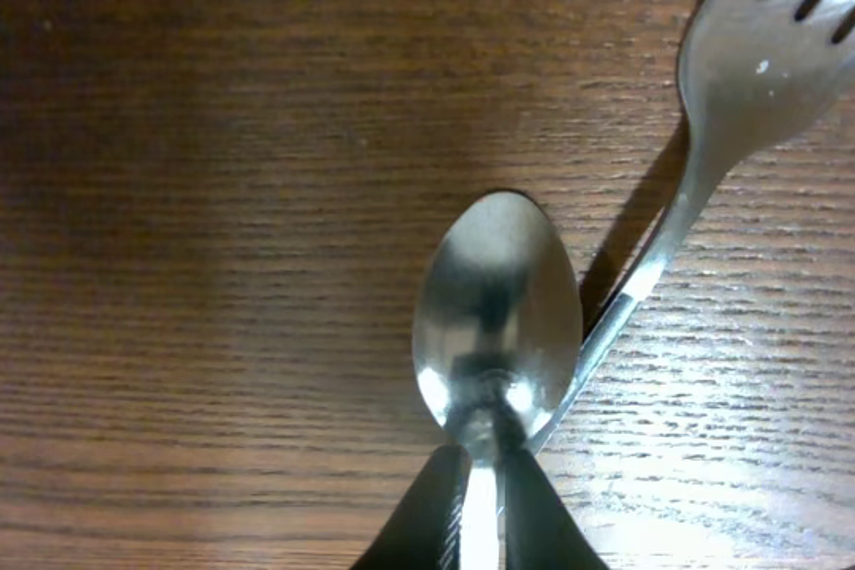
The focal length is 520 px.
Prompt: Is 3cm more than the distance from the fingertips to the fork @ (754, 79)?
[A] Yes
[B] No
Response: [B] No

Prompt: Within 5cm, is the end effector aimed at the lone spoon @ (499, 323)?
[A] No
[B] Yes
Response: [B] Yes

